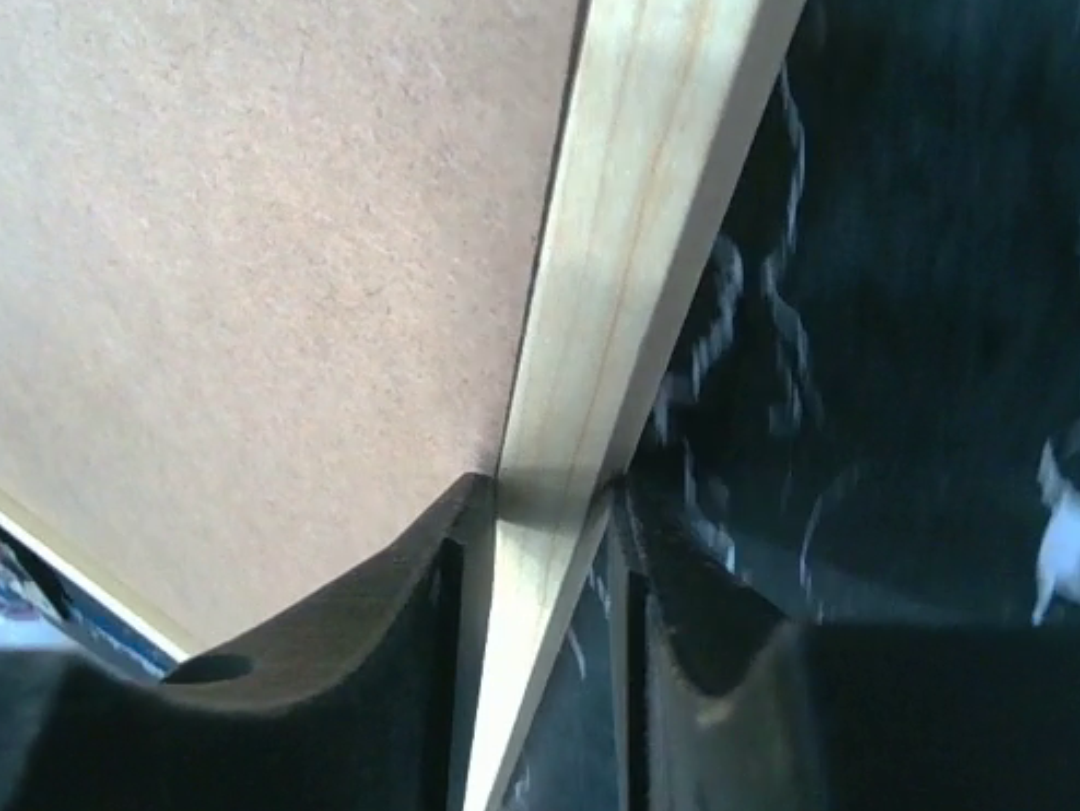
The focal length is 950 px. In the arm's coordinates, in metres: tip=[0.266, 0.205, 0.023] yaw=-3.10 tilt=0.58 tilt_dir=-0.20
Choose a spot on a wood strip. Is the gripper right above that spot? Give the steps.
Wood strip: at (674, 132)
Where the gripper would land: (546, 493)
Gap right in the image ~ 0.019 m
Gap up in the image ~ 0.069 m
Image right, in the arm's axes = (cos(yaw), sin(yaw)) = (cos(-3.10), sin(-3.10)) = (-0.999, -0.042)
Image up, in the arm's axes = (-sin(yaw), cos(yaw)) = (0.042, -0.999)
Move = gap right * image right + gap up * image up = 0.019 * (-0.999, -0.042) + 0.069 * (0.042, -0.999) = (-0.016, -0.070) m
New position = tip + move = (0.266, 0.205) + (-0.016, -0.070) = (0.250, 0.135) m
Length of the move = sqrt((-0.016)**2 + (-0.070)**2) = 0.072 m
Lined up (within 0.02 m)? 0.072 >= 0.02, so no
